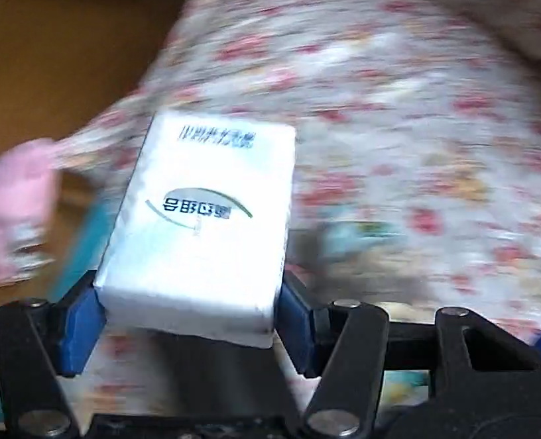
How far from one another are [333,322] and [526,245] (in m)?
0.312

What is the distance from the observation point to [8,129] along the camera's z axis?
3.382 ft

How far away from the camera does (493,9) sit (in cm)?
59.9

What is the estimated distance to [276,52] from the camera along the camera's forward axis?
1.652 feet

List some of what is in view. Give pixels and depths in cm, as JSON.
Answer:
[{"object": "white tissue pack", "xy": [206, 215], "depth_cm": 12.8}, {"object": "pink pouch", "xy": [7, 215], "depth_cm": 30.5}]

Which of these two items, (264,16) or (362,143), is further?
(264,16)

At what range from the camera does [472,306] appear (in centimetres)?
31.6

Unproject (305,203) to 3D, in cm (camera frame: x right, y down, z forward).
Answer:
(2.7, -1.2, 37.0)

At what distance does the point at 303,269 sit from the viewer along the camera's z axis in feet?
1.070

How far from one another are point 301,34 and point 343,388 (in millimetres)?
512

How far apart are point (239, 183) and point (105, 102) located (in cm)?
107.0

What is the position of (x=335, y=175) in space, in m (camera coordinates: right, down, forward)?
(0.052, -0.034, 0.390)

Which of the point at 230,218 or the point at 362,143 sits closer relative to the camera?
the point at 230,218

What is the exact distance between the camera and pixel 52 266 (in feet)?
1.092

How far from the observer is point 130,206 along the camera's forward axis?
0.425 feet

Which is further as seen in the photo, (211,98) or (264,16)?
(264,16)

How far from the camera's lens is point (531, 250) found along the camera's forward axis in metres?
0.346

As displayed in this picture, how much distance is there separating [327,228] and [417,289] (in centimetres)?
6.7
